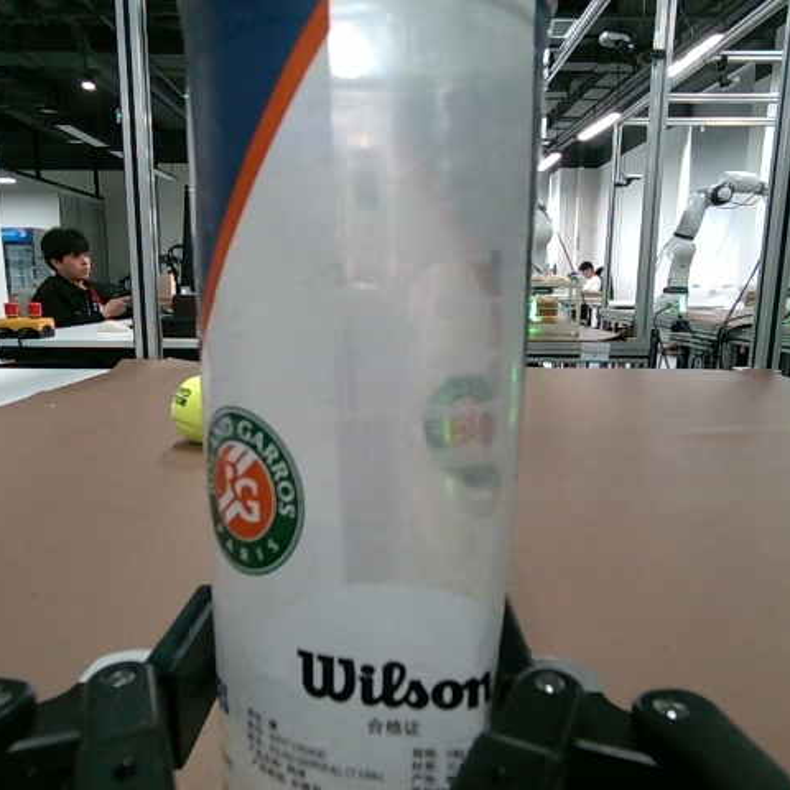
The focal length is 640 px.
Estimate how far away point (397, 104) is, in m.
0.096
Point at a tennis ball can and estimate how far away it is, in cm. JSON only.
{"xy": [362, 132], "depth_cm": 9.6}
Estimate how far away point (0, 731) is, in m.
0.102
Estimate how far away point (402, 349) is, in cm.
10.3
